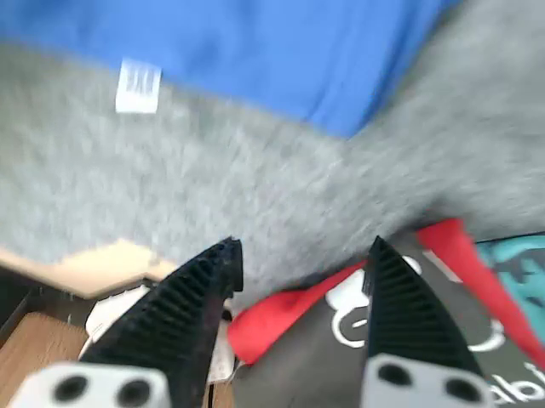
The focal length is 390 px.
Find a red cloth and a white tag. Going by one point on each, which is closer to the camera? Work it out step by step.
Red cloth: pixel (272, 319), depth ≈ 21.3 cm
White tag: pixel (138, 87), depth ≈ 17.2 cm
Depths: 17.2 < 21.3
Answer: white tag
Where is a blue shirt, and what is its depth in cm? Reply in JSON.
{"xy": [256, 43], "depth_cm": 15.4}
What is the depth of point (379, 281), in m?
0.109
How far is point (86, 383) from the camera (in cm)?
7.3
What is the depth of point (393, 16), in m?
0.140
